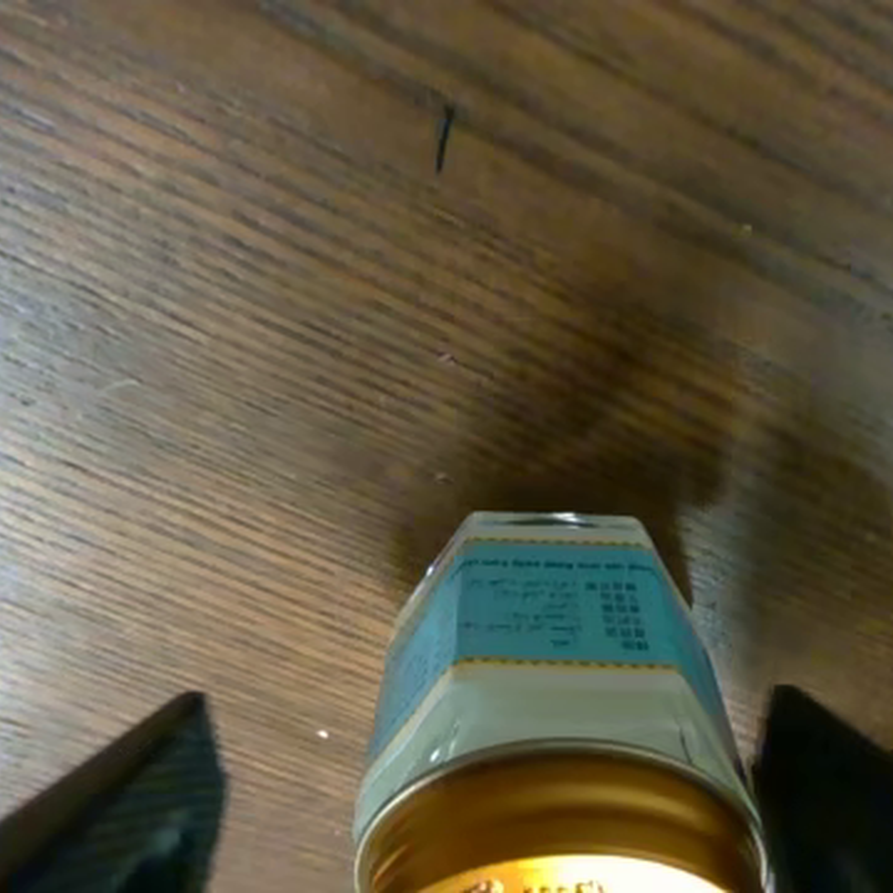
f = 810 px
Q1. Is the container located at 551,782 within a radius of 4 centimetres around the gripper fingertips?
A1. yes

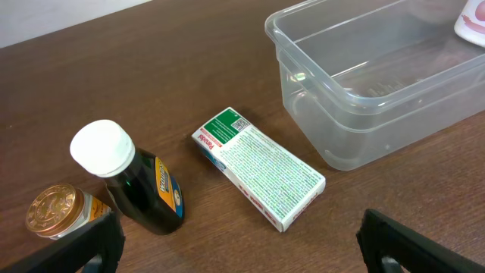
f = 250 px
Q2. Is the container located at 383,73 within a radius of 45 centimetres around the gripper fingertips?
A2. yes

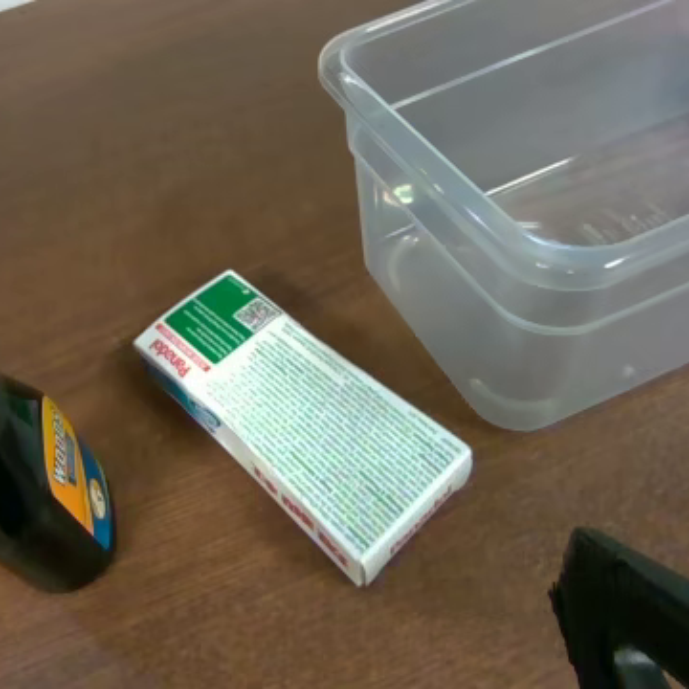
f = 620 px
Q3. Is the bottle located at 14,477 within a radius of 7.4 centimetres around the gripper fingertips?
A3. no

